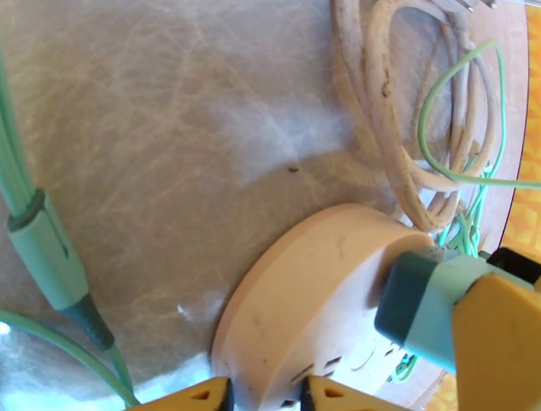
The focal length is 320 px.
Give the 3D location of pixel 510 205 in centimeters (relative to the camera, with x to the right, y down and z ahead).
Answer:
(36.8, -0.7, 38.0)

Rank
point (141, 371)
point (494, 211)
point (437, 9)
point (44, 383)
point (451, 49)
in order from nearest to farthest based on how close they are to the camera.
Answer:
point (44, 383)
point (141, 371)
point (437, 9)
point (451, 49)
point (494, 211)

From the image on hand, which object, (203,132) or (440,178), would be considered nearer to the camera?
(203,132)

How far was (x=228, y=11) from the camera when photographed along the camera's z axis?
0.067 metres

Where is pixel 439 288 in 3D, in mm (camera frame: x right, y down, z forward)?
(43, 20, 71)

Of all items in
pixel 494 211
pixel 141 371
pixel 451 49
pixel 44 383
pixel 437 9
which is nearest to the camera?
pixel 44 383

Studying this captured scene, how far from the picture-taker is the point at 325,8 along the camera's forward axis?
83 millimetres

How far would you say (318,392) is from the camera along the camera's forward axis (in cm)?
7.5

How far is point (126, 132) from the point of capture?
6.4cm

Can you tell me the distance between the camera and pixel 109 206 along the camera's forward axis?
6.6 centimetres

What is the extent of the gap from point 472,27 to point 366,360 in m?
0.205

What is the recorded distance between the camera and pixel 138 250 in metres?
0.074

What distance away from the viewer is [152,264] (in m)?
0.077

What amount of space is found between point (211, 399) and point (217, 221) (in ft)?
0.157

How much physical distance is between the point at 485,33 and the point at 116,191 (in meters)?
0.256

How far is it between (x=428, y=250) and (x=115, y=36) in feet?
0.331

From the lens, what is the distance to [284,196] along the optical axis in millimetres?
97

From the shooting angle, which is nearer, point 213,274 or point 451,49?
point 213,274

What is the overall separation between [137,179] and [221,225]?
2.7cm

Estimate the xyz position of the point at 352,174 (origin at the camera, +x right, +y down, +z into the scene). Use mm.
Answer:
(30, -11, 113)

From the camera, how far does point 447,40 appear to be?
13.0 centimetres

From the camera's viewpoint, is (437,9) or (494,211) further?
(494,211)
